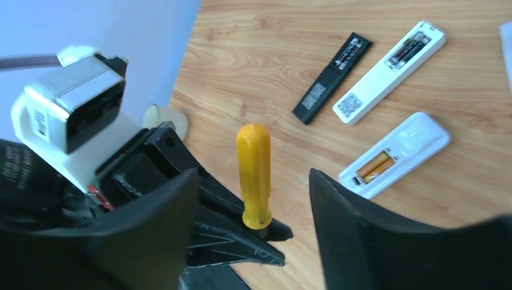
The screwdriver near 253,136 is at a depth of 5.0 inches.
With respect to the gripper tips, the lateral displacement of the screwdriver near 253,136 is 0.2 inches right.
